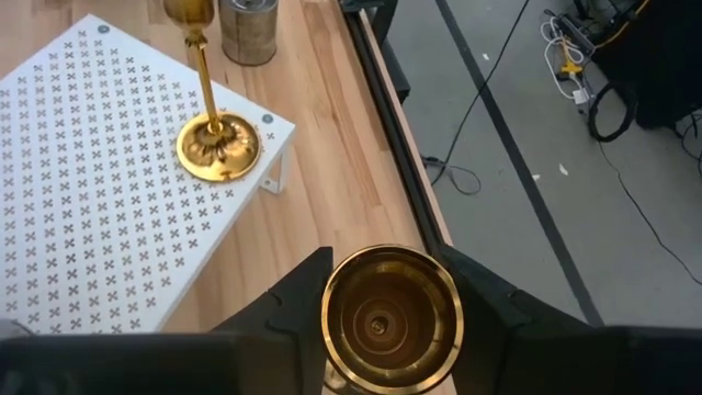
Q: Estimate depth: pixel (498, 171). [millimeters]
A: Approx. 1628 millimeters.
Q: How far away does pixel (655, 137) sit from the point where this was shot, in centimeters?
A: Approx. 194.3 centimeters.
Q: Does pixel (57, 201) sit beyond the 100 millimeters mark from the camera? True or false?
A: True.
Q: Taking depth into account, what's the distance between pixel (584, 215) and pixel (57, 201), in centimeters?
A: Approx. 189.1 centimeters.
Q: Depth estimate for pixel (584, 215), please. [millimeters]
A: Approx. 1627 millimeters.
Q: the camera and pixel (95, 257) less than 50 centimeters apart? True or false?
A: True.
